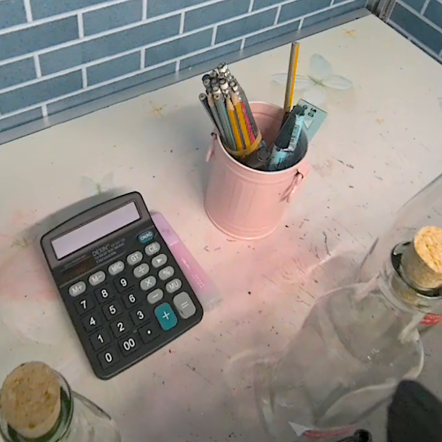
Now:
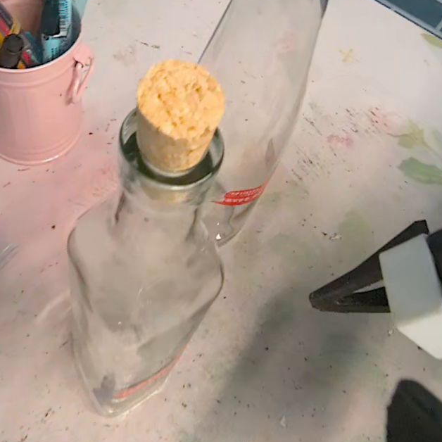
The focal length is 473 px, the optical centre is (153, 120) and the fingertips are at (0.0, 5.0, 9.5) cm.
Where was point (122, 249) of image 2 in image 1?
[360, 322]
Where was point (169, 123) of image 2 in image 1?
[432, 262]
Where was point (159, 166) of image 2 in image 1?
[415, 281]
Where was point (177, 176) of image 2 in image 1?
[423, 290]
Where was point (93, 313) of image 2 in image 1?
[291, 374]
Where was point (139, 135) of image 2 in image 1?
[406, 259]
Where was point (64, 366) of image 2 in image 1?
[247, 404]
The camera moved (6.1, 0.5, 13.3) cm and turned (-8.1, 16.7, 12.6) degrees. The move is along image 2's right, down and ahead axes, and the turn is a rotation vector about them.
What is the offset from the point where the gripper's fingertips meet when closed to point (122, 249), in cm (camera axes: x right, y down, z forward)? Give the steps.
In image 1: (360, 322)
Lens distortion: small
With the camera's turn undone = (360, 322) rotated by (8.1, -16.7, -12.6) degrees = (233, 205)
Shift in x = 233 - 122 = 111 px
Pixels from centre = 233 - 153 = 80 px
Depth = (focal length * move right - pixels from centre * move ahead) / shift = (473 * 6.1 - 80 * 13.3) / 111 = (2885.3 - 1064) / 111 = 1821.3 / 111 = 16.4 cm
Right of the camera ≈ -1.1 cm
Down from the camera ≈ 4.2 cm
From the fingertips = (right, down, depth) - fingertips = (-1.1, 4.2, 16.4) - (0.0, 5.0, 9.5) = (-1.1, -0.8, 6.9) cm
Is that point where the fingertips would close? no
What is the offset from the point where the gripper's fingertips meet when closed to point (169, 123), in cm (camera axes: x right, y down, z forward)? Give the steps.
In image 1: (432, 262)
Lens distortion: small
With the camera's turn undone = (432, 262) rotated by (8.1, -16.7, -12.6) degrees = (280, 139)
Shift in x = 280 - 169 = 111 px
Pixels from centre = 280 - 153 = 127 px
Depth = (focal length * move right - pixels from centre * move ahead) / shift = (473 * 6.1 - 127 * 13.3) / 111 = (2885.3 - 1689.1) / 111 = 1196.2 / 111 = 10.8 cm
Right of the camera = (x - centre x) * depth / focal length = (169 - 153) * 10.8 / 473 = 0.4 cm
Down from the camera = (y - centre y) * depth / focal length = (123 - 120) * 10.8 / 473 = 0.1 cm
From the fingertips = (right, down, depth) - fingertips = (0.4, 0.1, 10.8) - (0.0, 5.0, 9.5) = (0.4, -4.9, 1.3) cm
Is that point where the fingertips would close? no
